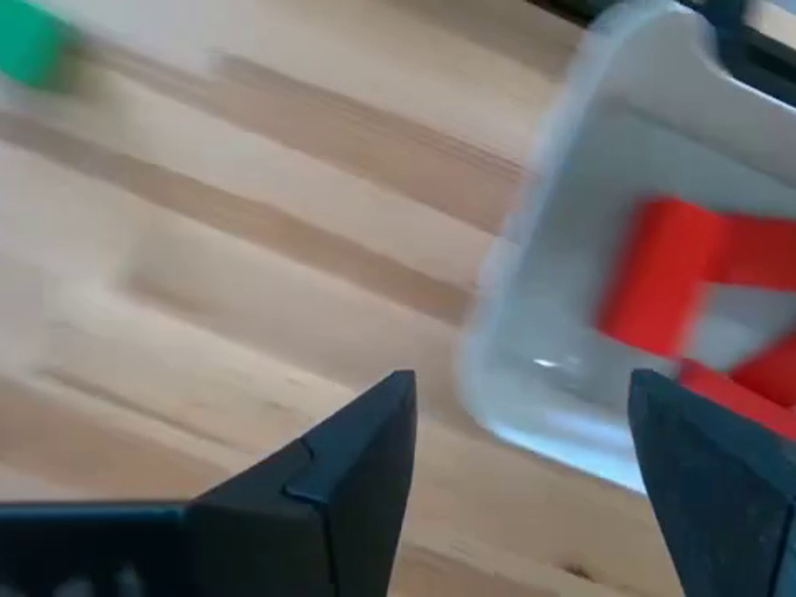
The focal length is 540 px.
> Find the left/right offset of the red bar seen at <657, 289> relative to the tips of the gripper.
[A] 0.063 meters right
[B] 0.063 meters left
A
> The green block: offset from the fingertips, in the hand frame?
[A] 0.189 meters right, then 0.080 meters up, then 0.128 meters forward
[B] 0.189 meters left, then 0.080 meters up, then 0.128 meters forward
[C] 0.189 meters right, then 0.080 meters down, then 0.128 meters forward
[D] 0.189 meters left, then 0.080 meters down, then 0.128 meters forward
B
> Depth to the red bar seen at <657, 289>, please.
[A] 0.218 meters
[B] 0.843 meters
[C] 0.429 meters
A
